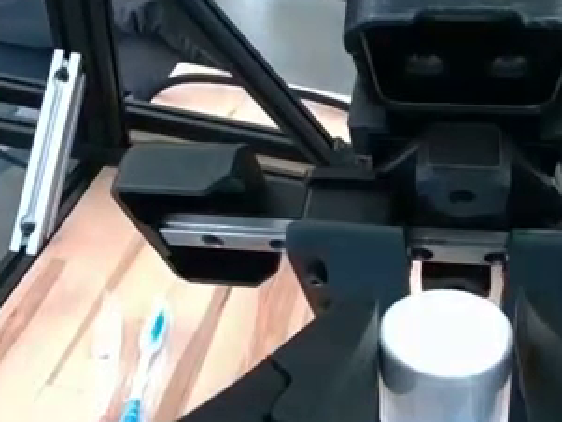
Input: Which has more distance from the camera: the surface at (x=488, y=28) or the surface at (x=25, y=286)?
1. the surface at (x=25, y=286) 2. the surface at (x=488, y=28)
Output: 1
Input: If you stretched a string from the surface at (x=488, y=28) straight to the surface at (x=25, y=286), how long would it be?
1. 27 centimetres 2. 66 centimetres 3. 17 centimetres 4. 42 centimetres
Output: 4
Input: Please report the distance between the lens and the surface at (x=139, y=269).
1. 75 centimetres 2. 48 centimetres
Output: 2
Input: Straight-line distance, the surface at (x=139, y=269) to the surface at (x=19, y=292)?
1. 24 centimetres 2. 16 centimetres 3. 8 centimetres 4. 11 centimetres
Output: 3
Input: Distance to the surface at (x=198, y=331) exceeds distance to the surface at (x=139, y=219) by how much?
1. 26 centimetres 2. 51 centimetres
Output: 1
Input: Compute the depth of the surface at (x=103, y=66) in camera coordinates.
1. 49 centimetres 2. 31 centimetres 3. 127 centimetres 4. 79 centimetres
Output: 1
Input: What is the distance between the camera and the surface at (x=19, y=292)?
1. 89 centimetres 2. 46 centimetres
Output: 2
